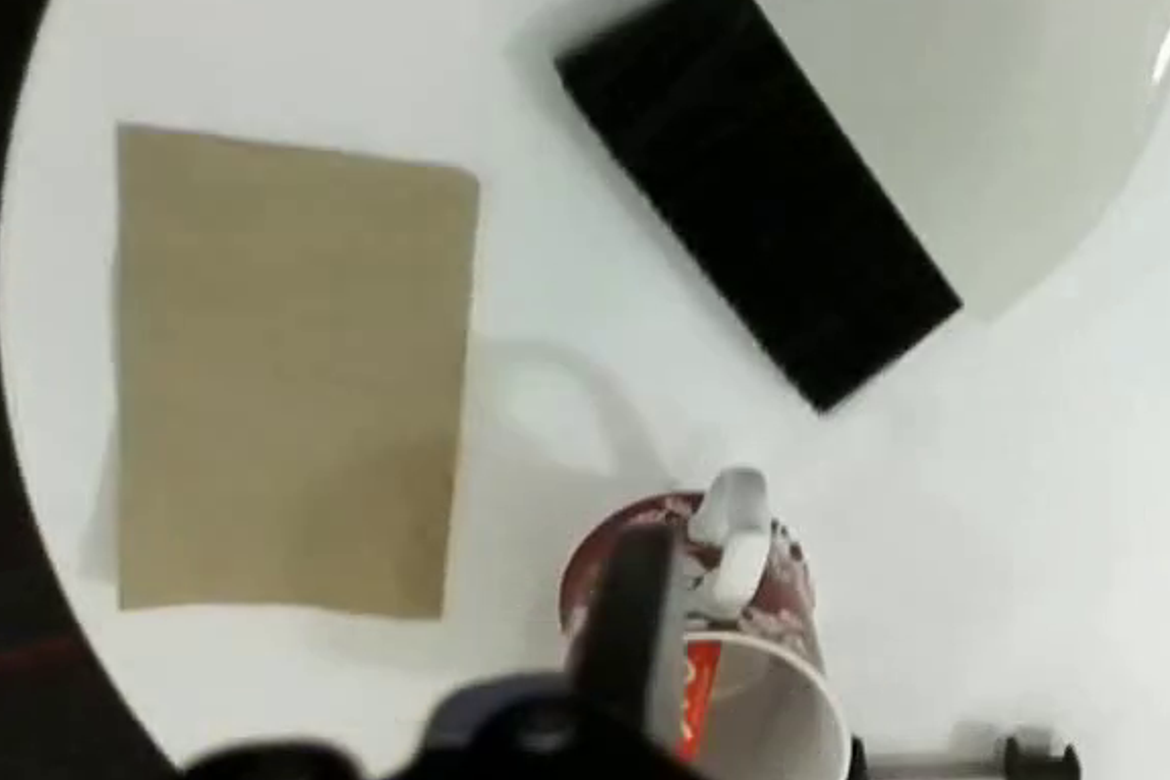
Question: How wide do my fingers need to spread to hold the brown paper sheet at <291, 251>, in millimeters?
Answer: Just about 107 mm.

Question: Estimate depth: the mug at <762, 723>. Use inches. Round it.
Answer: It's roughly 21 in from the lens.

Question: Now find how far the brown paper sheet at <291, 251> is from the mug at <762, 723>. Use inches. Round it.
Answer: roughly 9 in

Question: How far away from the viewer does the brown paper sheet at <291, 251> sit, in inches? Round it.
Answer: The depth is 18 in.

